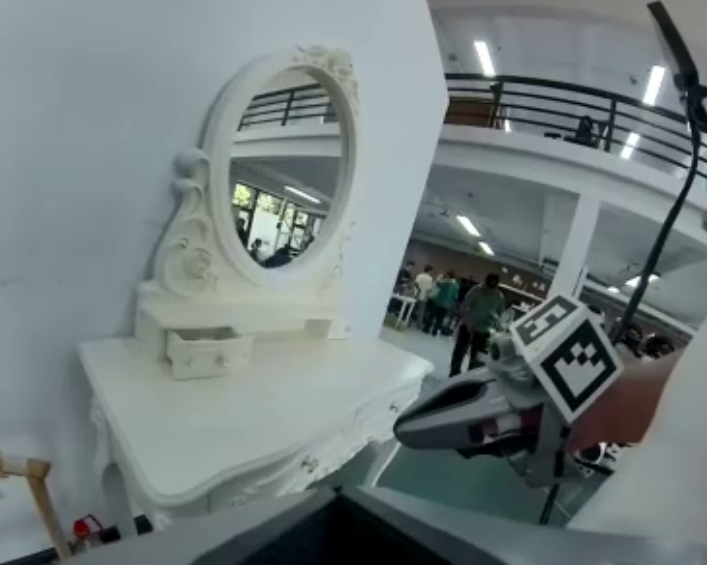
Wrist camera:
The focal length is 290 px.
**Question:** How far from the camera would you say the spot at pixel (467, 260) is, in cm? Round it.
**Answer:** That's 671 cm.

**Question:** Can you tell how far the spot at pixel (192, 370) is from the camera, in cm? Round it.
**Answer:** 48 cm from the camera.

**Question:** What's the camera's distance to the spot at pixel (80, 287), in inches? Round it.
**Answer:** That's 18 in.

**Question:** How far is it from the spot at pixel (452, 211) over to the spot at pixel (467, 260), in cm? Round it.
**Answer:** My estimate is 175 cm.

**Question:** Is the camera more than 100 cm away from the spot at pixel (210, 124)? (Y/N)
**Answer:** N.

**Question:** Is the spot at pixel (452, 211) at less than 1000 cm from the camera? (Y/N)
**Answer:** Y.

